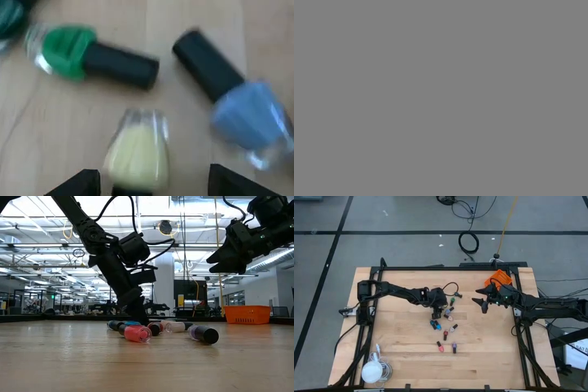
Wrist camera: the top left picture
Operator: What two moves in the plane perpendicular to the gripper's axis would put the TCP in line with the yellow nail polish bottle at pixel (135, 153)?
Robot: 8 mm left and 17 mm up.
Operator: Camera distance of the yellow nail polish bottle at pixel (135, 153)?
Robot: 89 mm.
